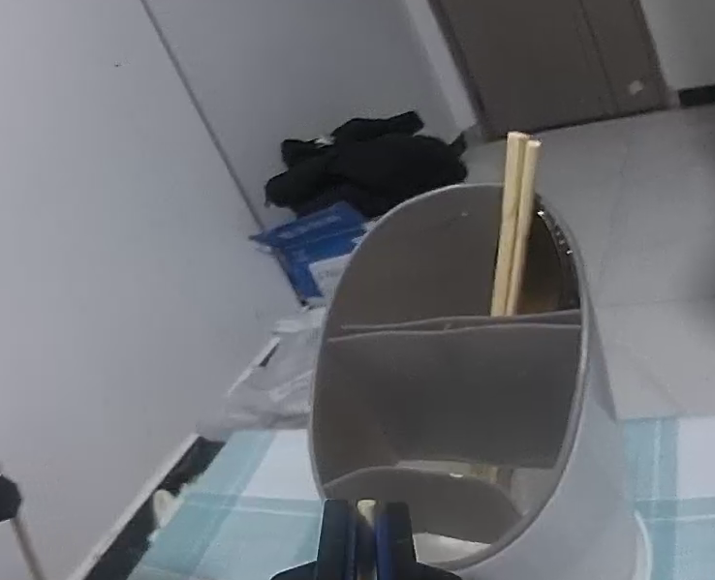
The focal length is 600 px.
Prompt: I'd like to know which is nearer the camera: the point at [66, 196] or the point at [567, 86]. Return JSON.
Response: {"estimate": "point at [66, 196]"}

Prompt: What's the depth of the point at [676, 306] in this frame in meters? No need to be exact. Return JSON.
Response: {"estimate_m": 1.1}

Prompt: which of the point at [672, 224] and the point at [560, 181] does the camera see from farther away
Return JSON.
Response: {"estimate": "point at [560, 181]"}

